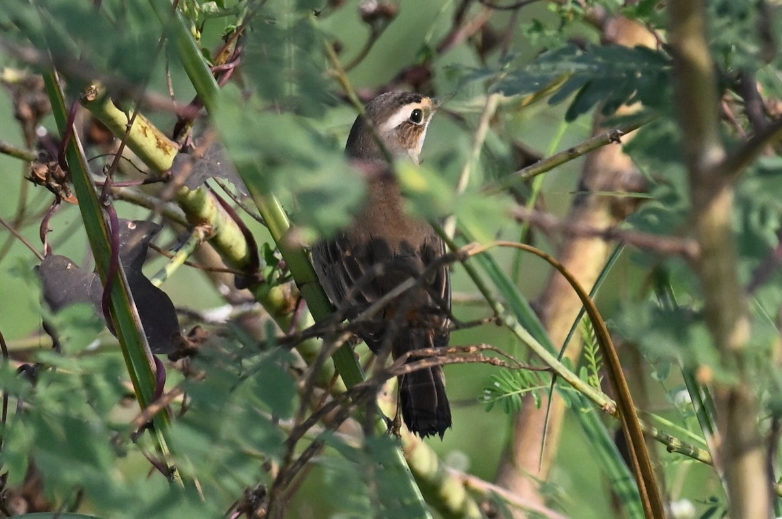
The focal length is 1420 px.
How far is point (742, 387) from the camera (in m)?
0.382
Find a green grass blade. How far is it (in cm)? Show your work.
Position in the image: (103, 260)
Edge pixels: (50, 72), (165, 454)
Size in pixels = sqrt((165 - 50)**2 + (454 - 72)**2) = 399 px
Physical size ~ 14.4 cm
Distance from the camera = focal length * physical size / size in pixels = 1420 * 14.4 / 399 = 51.2 cm
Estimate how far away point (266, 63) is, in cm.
38.6
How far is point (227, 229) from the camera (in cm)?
63.6
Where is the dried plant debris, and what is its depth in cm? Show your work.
Position in the image: (141, 287)
Edge pixels: (45, 257), (175, 311)
Size in pixels = sqrt((175 - 45)**2 + (311 - 257)**2) = 141 px
Physical size ~ 5.5 cm
Distance from the camera = focal length * physical size / size in pixels = 1420 * 5.5 / 141 = 55.4 cm
